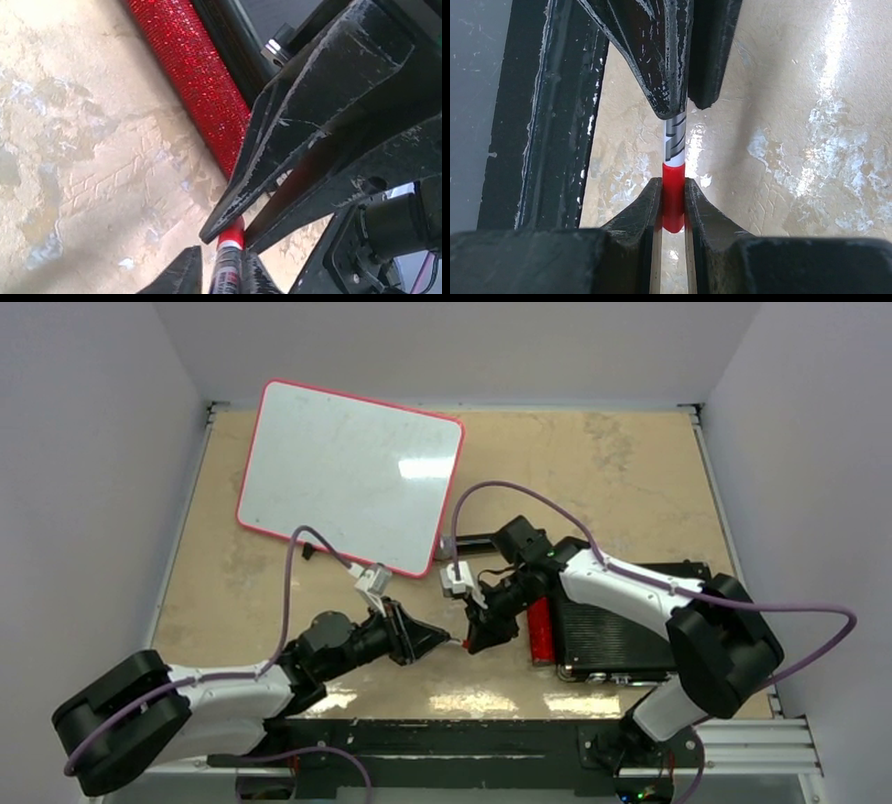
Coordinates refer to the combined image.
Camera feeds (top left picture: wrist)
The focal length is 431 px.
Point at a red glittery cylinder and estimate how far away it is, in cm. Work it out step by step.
Position in the image: (177, 36)
Edge pixels: (152, 50), (200, 21)
Size in the image = √((200 - 152)² + (50 - 21)²) = 56 px
Actual size ≈ 3.9 cm
Distance from the camera = focal length · actual size / size in the image = 431 · 3.9 / 56 = 30.0 cm
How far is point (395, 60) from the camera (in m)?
0.119
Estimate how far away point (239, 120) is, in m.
0.312
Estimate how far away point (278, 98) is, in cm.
18.7
